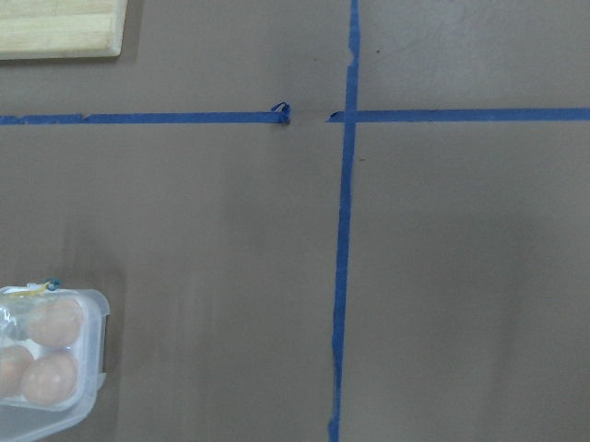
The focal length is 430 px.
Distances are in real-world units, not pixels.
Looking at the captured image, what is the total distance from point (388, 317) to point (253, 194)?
0.154 metres

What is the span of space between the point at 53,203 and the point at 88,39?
16.2cm

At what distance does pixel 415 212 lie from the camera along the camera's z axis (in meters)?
0.347

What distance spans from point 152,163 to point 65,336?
0.167 metres

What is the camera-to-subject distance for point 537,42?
34.0 cm

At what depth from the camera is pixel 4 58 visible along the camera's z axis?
44.0 centimetres

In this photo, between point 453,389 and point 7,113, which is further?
point 7,113

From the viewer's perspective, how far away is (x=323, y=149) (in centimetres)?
36.7

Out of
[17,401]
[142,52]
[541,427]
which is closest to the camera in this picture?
[541,427]

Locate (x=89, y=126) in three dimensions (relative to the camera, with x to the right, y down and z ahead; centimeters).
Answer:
(-20.2, -9.1, 41.8)

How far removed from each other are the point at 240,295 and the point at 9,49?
1.126 ft

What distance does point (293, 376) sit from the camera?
354mm

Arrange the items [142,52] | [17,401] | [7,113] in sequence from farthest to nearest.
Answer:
[7,113] → [142,52] → [17,401]

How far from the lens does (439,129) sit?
349 mm

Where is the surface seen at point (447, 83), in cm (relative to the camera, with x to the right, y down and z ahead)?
(12.5, -11.2, 35.1)

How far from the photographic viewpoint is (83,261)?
40.5 centimetres

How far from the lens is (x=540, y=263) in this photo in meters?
0.324

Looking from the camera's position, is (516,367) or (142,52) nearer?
(516,367)

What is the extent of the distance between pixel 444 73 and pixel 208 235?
24.4 cm

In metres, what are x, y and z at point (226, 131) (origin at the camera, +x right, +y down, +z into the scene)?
(-0.064, -0.081, 0.388)

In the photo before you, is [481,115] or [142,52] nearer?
[481,115]

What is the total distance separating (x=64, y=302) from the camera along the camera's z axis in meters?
0.356

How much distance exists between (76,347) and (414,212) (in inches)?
11.99
